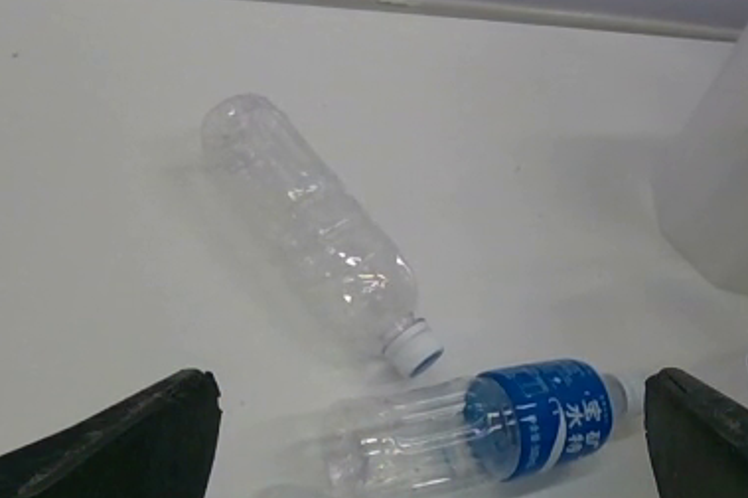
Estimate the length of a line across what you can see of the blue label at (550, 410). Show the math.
Actual span: about 5.6 cm
Opposite edges: (539, 365), (563, 461)
Span in the image = sqrt((563 - 539)^2 + (461 - 365)^2) = 99 px
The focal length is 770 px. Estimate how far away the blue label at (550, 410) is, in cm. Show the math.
Distance from the camera = focal length * actual span / span in the image = 770 * 5.6 / 99 = 43.6 cm
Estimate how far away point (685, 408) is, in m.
0.13
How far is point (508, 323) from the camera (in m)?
0.54
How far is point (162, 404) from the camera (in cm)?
12.3
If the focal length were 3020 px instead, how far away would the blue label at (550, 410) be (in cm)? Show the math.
Distance from the camera = focal length * actual span / span in the image = 3020 * 5.6 / 99 = 170.8 cm
